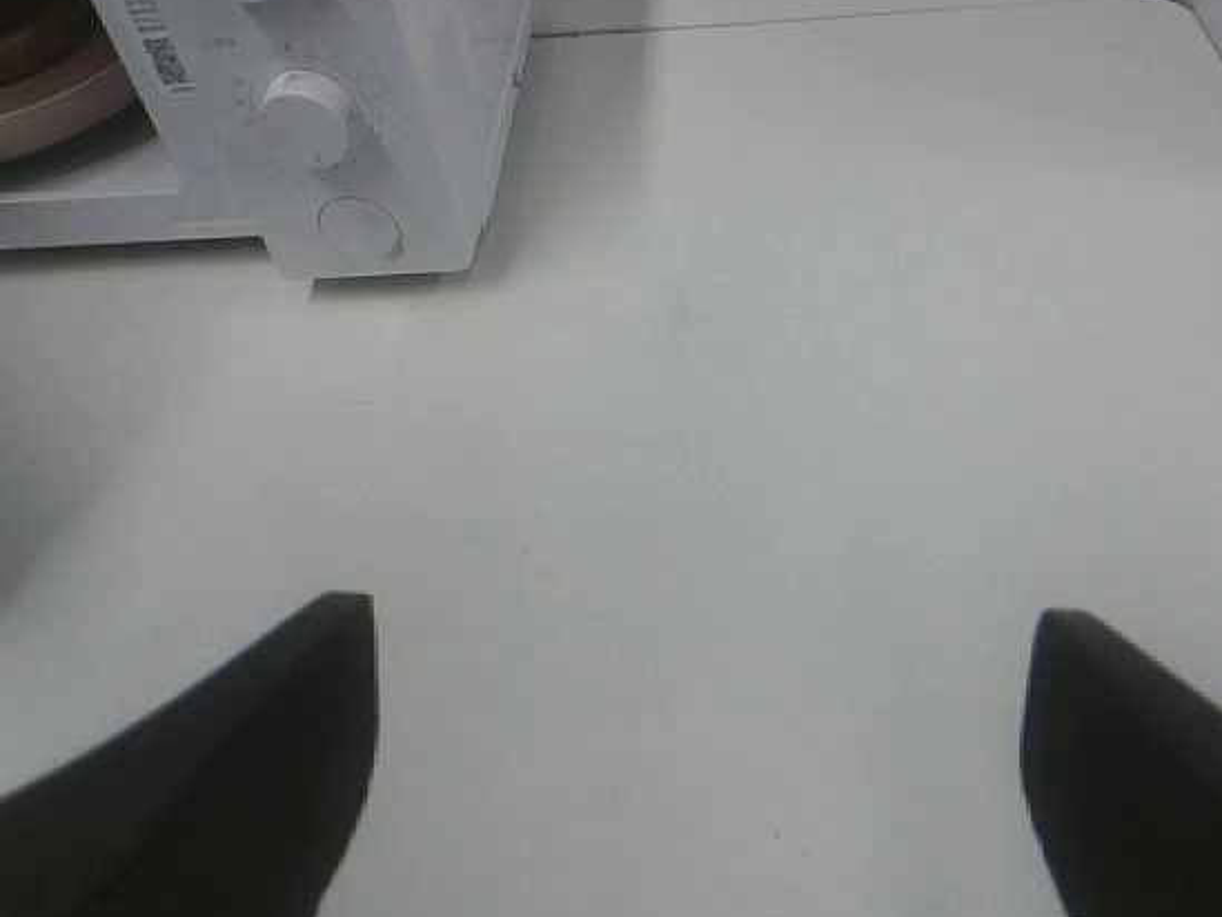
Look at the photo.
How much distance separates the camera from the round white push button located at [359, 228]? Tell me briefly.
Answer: 50.8 cm or so.
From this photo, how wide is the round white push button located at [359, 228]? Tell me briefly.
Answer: Something like 3.6 cm.
